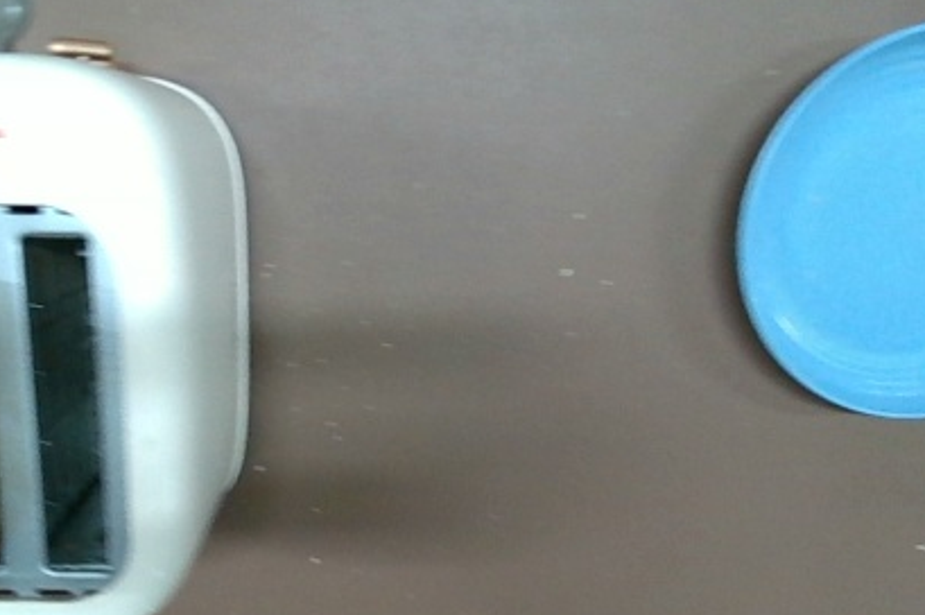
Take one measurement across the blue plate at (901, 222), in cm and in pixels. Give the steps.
Physical span ≈ 19.6 cm
Opposite edges: (901, 32), (901, 417)
Span in the image = 417 − 32 = 385 px
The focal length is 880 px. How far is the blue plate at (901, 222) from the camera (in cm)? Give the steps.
Distance = focal length × physical span / span in the image = 880 × 19.6 / 385 = 44.8 cm
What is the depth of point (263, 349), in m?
0.479
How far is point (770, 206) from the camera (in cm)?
44.7
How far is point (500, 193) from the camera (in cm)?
45.8
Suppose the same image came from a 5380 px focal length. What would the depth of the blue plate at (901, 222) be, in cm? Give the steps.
Distance = focal length × physical span / span in the image = 5380 × 19.6 / 385 = 273.9 cm
